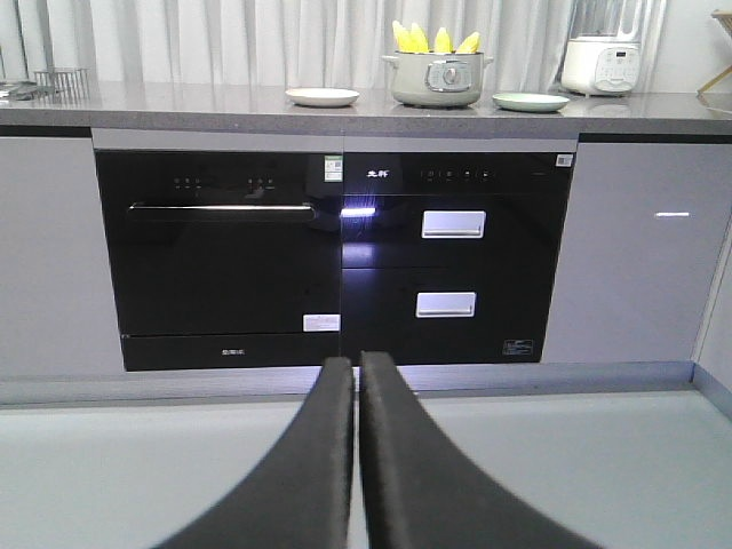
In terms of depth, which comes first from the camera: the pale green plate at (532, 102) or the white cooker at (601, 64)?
The pale green plate
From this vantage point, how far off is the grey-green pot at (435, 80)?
Approx. 141cm
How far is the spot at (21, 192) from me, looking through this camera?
Approx. 137cm
